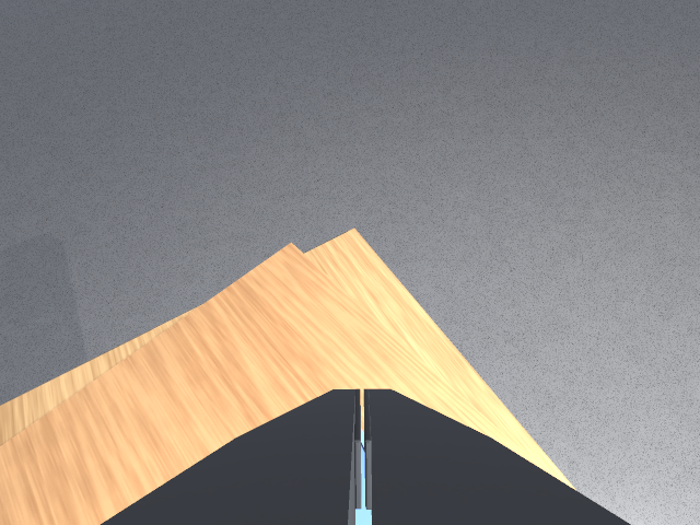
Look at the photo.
Point (313, 152) lies at roughly one hundred fifty-nine centimetres from the camera.
Behind point (233, 382), at a greater camera distance, sits point (538, 11), by one hundred eighty-six centimetres.
The distance from the camera to point (10, 508) comes out to thirty-three centimetres.
The image puts point (9, 287) at a depth of one hundred twenty-six centimetres.
Measured in 3D, the distance from point (10, 508) to point (538, 11) is two hundred ninety-two centimetres.
